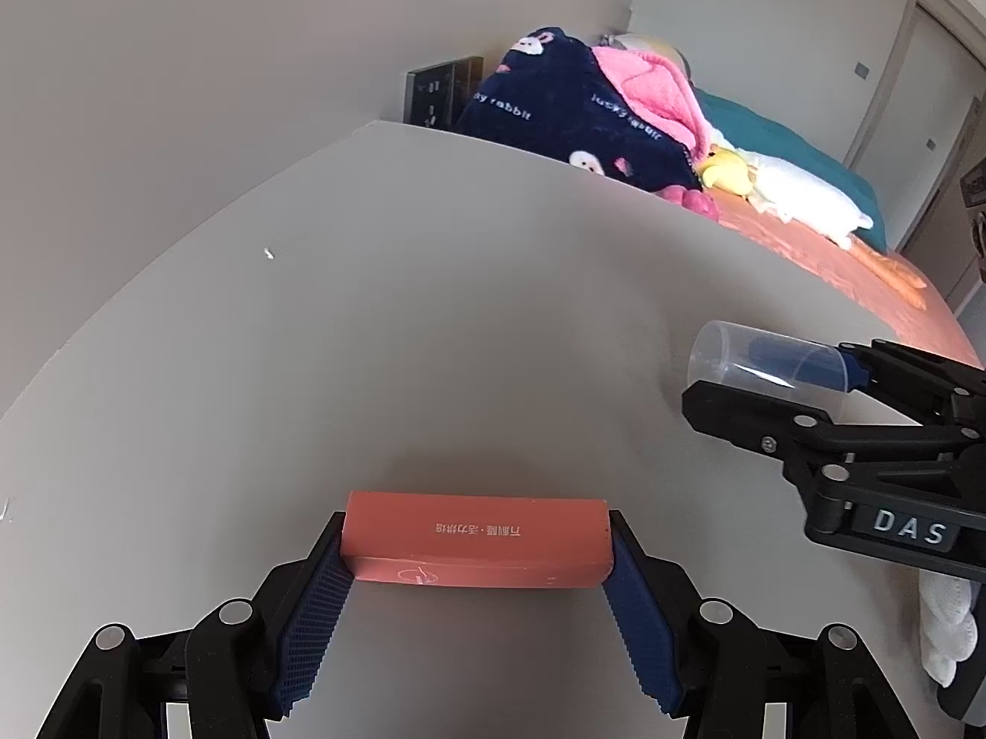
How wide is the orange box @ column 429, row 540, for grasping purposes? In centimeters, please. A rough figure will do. 2cm
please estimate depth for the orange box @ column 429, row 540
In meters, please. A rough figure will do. 0.10m
